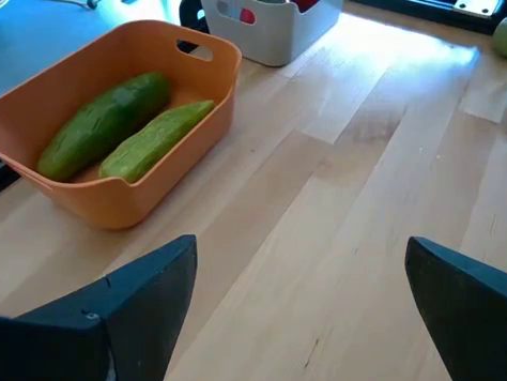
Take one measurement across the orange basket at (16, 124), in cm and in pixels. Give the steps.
Real size ≈ 15.4 cm
Edges: (68, 57), (187, 171)
Size in pixels = √((187 − 68)² + (171 − 57)²) = 165 px
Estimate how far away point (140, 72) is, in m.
0.38
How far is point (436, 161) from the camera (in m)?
0.34
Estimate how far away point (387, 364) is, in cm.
22.9
